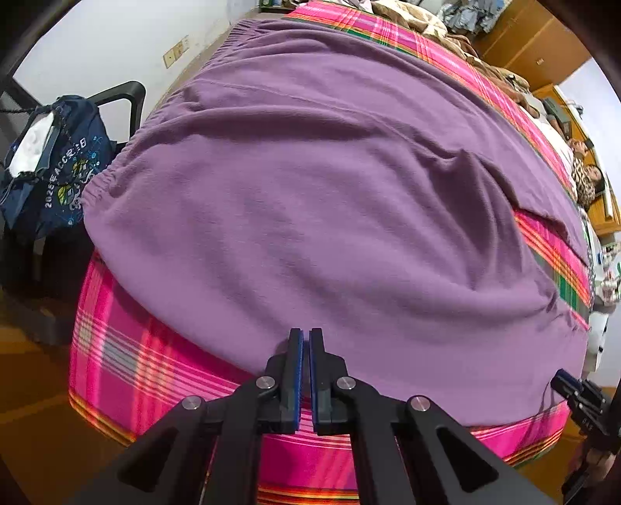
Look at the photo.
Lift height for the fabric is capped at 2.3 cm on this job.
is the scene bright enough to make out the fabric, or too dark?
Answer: bright enough
How far apart, point to point, are the purple garment located at x=310, y=194 and the pink plaid blanket located at x=128, y=349 (centimetres)? Spell it out.
Answer: Fifteen centimetres
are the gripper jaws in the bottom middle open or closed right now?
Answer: closed, or very nearly
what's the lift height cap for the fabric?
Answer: The lift height cap is 2.3 cm.
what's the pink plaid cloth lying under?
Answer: the purple garment
The spot located at x=116, y=171 to the spot at pixel x=197, y=230, how far (centimetres)? Spell it out.
Answer: Ten centimetres
